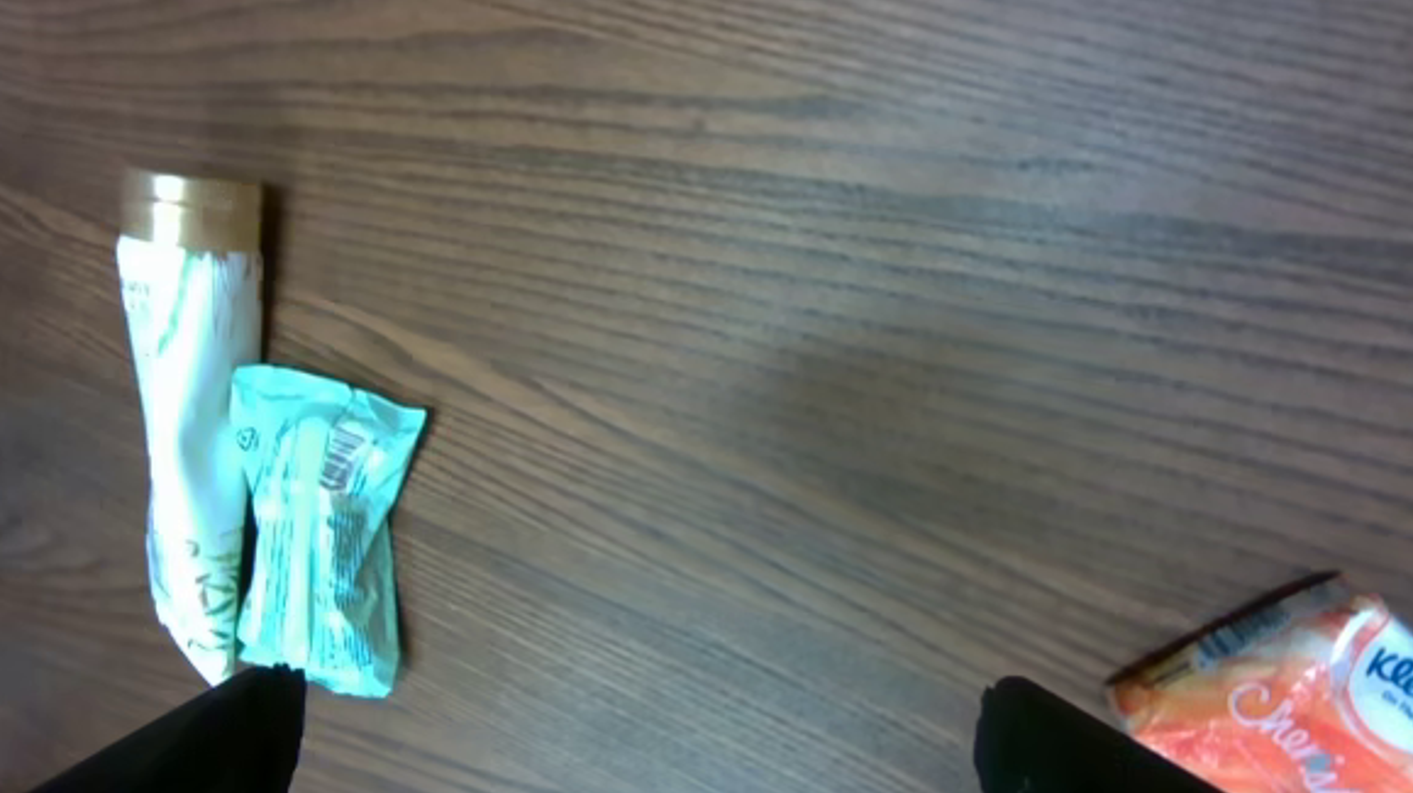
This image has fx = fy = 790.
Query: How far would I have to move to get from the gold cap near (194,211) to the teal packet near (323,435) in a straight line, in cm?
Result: approx. 9.2 cm
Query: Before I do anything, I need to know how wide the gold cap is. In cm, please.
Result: approx. 2.4 cm
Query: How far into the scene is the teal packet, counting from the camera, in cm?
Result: approx. 30.0 cm
